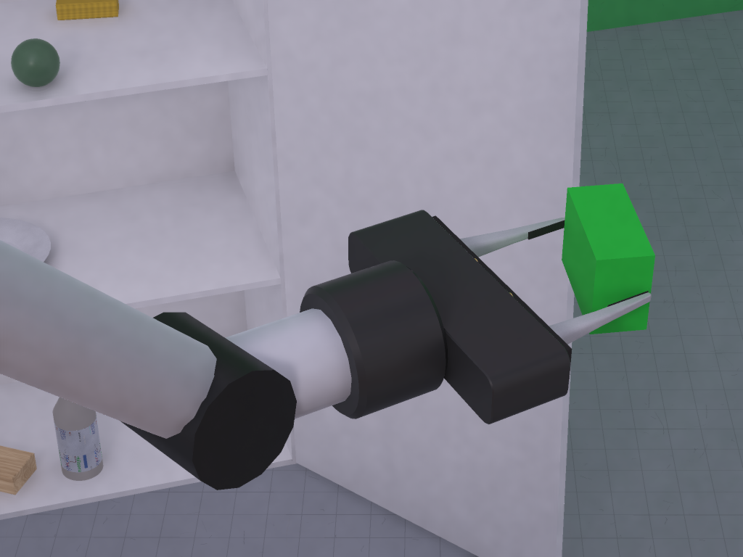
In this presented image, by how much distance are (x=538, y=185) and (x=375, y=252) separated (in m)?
0.974

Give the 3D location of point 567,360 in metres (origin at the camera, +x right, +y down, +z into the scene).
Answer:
(0.096, 0.040, 0.834)

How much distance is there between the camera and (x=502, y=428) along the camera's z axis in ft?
6.782

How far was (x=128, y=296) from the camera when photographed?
7.163 ft

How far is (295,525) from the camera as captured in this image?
7.452 ft

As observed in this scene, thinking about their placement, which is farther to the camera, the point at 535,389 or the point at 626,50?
the point at 626,50

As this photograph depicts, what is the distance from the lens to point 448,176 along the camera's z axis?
76.25 inches

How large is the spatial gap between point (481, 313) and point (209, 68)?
125.1 centimetres

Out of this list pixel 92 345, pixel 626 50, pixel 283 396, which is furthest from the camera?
pixel 626 50

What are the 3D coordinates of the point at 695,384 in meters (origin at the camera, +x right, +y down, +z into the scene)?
(0.476, 0.156, 2.511)

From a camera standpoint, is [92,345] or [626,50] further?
[626,50]

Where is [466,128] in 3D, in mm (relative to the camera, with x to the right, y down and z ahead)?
(104, -166, 1885)

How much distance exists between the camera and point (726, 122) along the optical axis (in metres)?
3.197

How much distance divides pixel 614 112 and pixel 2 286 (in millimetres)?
2681

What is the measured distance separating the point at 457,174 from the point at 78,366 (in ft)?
4.109

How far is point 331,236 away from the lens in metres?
2.113

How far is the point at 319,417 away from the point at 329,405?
1454 millimetres

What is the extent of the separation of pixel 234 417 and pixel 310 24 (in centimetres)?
122.7

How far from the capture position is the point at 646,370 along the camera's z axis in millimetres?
2545

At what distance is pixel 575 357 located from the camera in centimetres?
257.7

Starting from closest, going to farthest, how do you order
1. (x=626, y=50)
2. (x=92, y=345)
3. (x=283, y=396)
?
(x=92, y=345)
(x=283, y=396)
(x=626, y=50)

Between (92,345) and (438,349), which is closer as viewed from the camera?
(92,345)

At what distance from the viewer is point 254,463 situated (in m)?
0.822
